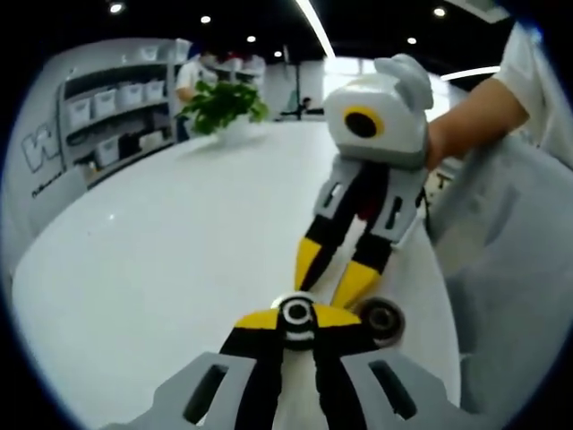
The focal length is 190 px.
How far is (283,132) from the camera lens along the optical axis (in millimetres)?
990

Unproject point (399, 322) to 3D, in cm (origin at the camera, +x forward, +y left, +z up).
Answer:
(10.7, -7.7, -7.3)

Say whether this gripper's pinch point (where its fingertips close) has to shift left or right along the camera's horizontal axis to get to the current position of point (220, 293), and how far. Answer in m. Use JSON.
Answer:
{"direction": "left", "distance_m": 0.069}

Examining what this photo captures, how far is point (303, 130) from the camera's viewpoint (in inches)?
41.34

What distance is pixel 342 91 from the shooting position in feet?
0.342

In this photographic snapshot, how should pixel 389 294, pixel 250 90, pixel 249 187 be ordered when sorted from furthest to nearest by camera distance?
pixel 250 90
pixel 249 187
pixel 389 294

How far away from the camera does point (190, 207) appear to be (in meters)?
0.293

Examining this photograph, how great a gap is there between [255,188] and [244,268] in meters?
0.194

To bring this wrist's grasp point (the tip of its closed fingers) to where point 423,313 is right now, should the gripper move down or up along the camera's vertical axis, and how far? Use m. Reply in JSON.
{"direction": "down", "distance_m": 0.023}

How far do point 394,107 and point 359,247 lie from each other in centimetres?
9.9

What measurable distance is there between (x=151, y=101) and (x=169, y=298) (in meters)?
2.370

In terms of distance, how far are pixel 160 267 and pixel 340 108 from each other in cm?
23.6

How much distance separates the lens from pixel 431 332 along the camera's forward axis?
10.9cm

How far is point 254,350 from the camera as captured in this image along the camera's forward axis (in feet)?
0.205

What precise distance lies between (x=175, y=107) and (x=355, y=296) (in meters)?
2.450

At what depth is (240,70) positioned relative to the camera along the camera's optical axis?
2.633m

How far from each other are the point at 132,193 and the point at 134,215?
16.3 cm

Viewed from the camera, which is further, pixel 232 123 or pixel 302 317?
pixel 232 123

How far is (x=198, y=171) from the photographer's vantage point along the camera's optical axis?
459 mm

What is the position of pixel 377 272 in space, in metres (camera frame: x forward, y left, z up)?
(0.116, -0.057, -0.034)

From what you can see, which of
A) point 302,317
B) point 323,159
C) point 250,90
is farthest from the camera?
point 250,90

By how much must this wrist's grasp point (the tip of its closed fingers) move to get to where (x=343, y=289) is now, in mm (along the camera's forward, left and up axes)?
(7, -31, 11)

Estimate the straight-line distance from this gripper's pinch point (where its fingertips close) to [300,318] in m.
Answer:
0.010

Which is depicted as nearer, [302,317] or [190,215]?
[302,317]

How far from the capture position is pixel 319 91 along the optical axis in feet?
13.285

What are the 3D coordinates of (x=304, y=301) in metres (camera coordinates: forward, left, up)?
(0.130, -0.009, -0.058)
